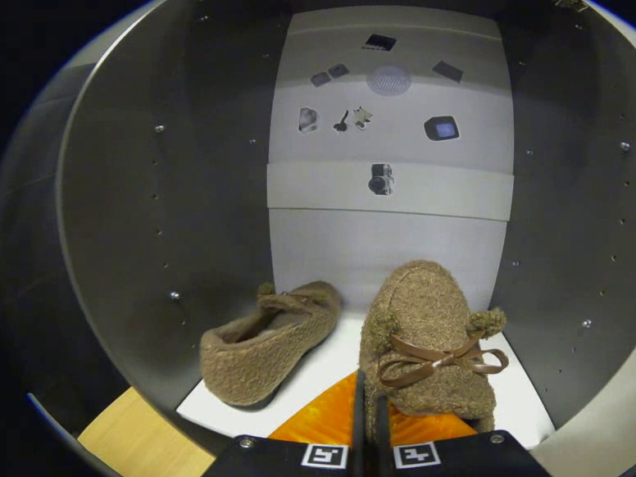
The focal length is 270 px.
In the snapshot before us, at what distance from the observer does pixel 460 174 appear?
0.998 ft

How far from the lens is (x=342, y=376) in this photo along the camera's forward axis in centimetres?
22.8

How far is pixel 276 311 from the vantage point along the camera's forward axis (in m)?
0.261

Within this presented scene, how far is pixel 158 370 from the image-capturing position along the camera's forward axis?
0.581 ft

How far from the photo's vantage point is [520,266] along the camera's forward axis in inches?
9.81

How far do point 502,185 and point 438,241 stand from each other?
127 mm

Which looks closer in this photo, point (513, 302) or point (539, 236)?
point (539, 236)

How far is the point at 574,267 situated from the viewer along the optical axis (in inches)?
5.62

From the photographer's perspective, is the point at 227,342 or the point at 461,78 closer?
the point at 227,342

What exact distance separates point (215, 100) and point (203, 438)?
416 millimetres

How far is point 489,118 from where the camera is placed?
0.912ft

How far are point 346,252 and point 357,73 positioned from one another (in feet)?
1.003

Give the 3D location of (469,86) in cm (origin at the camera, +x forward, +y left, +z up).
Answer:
(27.8, -19.6, 25.8)

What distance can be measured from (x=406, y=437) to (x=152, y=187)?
242 mm

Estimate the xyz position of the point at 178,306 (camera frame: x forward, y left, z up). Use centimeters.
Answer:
(21.5, 13.1, -6.6)

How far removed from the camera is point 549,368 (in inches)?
5.63

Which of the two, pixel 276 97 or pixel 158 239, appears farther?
pixel 276 97
